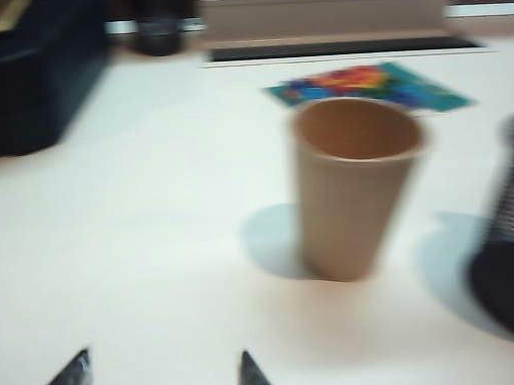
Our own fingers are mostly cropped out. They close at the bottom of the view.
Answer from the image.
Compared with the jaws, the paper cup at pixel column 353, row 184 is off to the right.
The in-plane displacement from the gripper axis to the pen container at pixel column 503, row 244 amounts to 16.5 cm right and 6.6 cm down.
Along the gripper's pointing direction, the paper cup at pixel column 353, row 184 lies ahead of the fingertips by 13.7 cm.
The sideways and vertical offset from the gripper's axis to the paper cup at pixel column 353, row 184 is 8.1 cm right and 3.2 cm down.
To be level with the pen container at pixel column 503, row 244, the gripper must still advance 13.6 cm.
